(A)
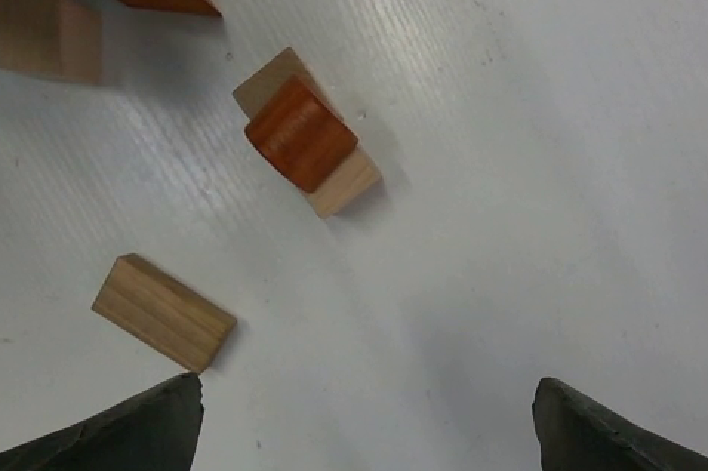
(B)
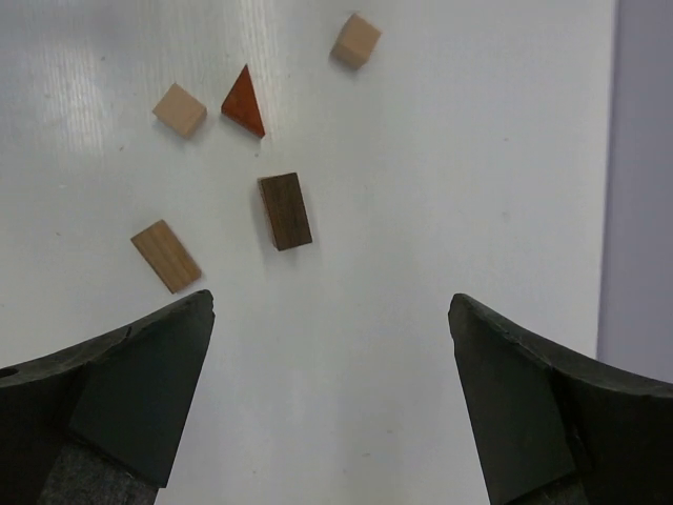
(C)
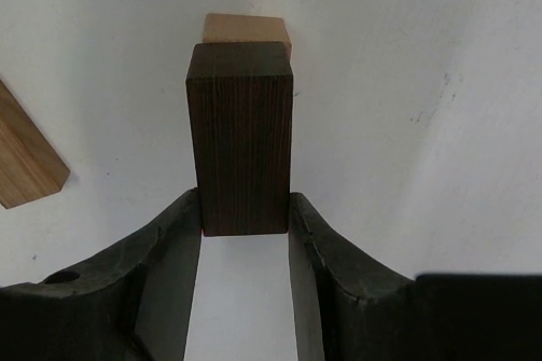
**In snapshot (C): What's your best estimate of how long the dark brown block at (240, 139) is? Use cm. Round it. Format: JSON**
{"estimate_cm": 6}

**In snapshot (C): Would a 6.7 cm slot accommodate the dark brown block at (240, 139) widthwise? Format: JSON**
{"estimate": true}

